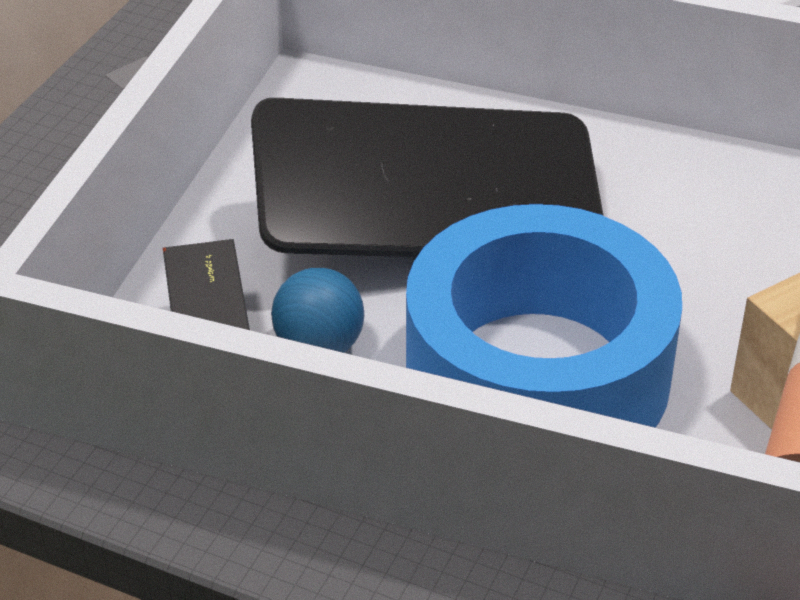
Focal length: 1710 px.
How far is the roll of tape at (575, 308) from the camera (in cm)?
70.3
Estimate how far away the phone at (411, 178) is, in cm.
80.5
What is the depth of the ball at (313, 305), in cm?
72.2
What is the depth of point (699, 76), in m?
0.84
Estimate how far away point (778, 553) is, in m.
0.61
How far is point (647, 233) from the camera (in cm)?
79.9
